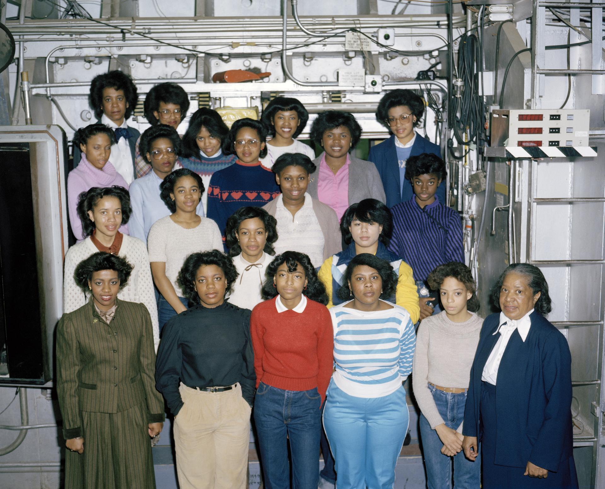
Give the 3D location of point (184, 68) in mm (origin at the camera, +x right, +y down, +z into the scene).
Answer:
(-1040, -1550, 5160)

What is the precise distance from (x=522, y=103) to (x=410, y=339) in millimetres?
1672

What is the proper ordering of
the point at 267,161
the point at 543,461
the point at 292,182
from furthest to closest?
1. the point at 267,161
2. the point at 292,182
3. the point at 543,461

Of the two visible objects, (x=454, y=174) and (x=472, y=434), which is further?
(x=454, y=174)

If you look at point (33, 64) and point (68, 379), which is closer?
point (68, 379)

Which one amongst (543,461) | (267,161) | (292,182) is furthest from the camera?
(267,161)

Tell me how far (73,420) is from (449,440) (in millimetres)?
2018

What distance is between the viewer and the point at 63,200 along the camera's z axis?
382 cm

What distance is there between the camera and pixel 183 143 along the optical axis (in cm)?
430

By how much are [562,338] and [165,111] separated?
3258 mm

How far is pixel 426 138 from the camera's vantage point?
4863 millimetres

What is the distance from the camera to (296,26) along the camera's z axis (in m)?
4.99

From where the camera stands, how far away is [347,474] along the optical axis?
3123mm

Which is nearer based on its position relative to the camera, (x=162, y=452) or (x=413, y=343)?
(x=413, y=343)

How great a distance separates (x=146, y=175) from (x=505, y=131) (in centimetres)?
239

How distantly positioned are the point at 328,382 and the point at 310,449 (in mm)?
365

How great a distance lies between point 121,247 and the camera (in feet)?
11.6

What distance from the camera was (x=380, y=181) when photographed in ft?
14.3

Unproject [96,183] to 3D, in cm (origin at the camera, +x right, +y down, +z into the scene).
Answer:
(-141, -42, 401)

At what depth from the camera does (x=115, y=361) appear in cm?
313

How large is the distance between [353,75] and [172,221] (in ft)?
7.07

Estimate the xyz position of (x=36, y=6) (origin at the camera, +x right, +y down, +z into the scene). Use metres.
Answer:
(-2.38, -2.13, 5.24)

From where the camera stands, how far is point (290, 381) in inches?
122
